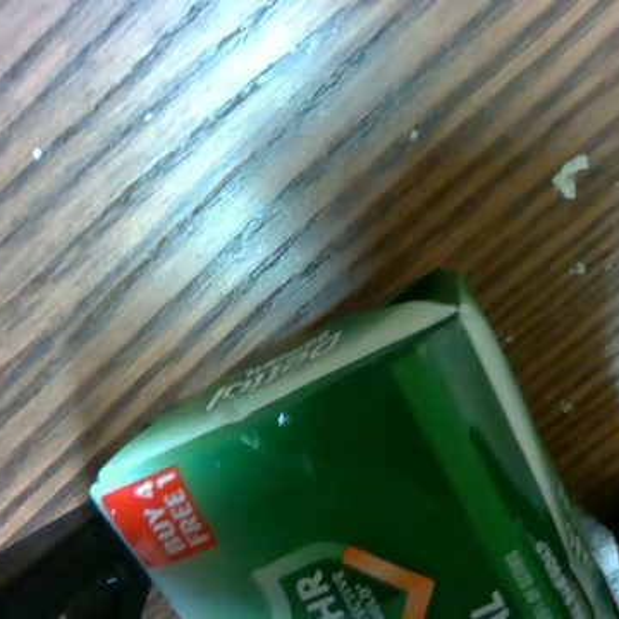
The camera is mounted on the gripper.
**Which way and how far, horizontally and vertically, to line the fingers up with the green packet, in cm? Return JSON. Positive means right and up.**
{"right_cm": -0.5, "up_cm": 2.5}

